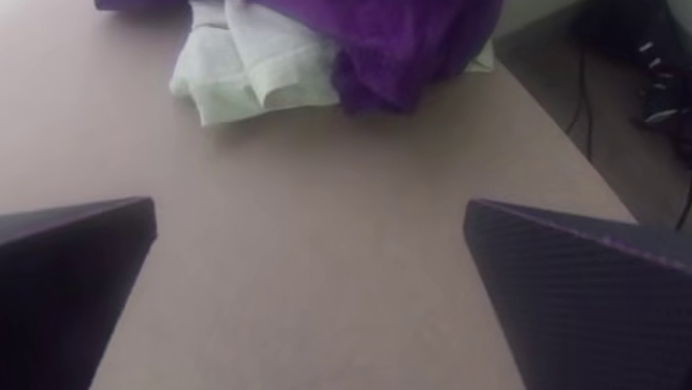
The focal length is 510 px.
(1) Give the depth of the surface at x=219, y=103 relative to the camera.
[A] 22 in
[B] 12 in
Solution: B
(2) Tell which is farther away: the surface at x=93, y=342 or the surface at x=276, y=253.
[A] the surface at x=276, y=253
[B] the surface at x=93, y=342
Solution: A
(3) Which is farther away in this picture, the surface at x=121, y=337 or the surface at x=463, y=122?
[A] the surface at x=463, y=122
[B] the surface at x=121, y=337
Solution: A
(4) What depth would a depth sensor at the camera report for the surface at x=335, y=242?
[A] 51 in
[B] 11 in
[C] 31 in
[D] 19 in
Solution: B
(5) How far off is the surface at x=276, y=253 from the surface at x=463, y=122?
[A] 6 in
[B] 11 in
Solution: A
